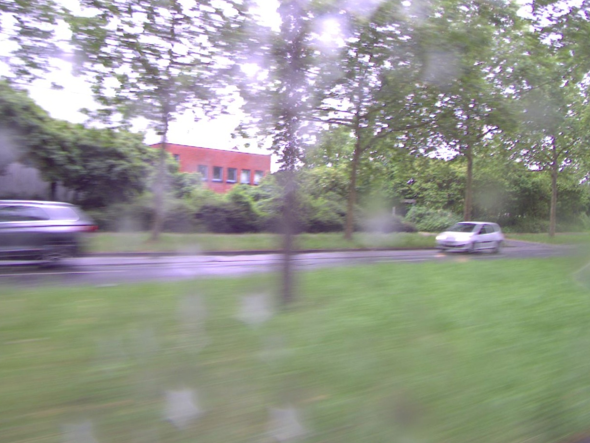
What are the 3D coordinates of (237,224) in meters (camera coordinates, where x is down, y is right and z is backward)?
(0.18, -3.41, -27.64)

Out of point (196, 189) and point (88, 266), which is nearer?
point (88, 266)

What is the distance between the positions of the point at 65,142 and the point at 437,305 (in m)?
22.1

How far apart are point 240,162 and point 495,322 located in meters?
37.2

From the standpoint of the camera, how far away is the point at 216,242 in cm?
1875

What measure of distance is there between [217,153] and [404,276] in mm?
33358

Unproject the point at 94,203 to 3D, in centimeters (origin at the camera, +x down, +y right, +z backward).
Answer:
(-95, -1107, -2508)

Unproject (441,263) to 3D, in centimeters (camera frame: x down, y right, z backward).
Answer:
(81, 291, -1003)

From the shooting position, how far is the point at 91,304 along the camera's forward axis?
6154 mm

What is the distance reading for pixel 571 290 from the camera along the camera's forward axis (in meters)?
7.27

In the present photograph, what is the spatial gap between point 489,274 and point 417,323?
3898 millimetres

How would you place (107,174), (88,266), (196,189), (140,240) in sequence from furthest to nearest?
(196,189), (107,174), (140,240), (88,266)

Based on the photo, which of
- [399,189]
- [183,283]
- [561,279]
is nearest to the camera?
[183,283]

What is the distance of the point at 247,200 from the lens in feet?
93.4

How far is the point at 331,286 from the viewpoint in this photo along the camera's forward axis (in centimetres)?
715

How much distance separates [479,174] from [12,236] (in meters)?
42.6

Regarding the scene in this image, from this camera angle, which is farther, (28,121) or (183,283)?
(28,121)

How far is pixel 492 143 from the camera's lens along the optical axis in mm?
41785

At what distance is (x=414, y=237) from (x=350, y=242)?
17.0ft

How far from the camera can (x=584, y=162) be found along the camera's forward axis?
5015 cm

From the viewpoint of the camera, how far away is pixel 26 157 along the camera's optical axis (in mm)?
20790

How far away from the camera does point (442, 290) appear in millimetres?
6999
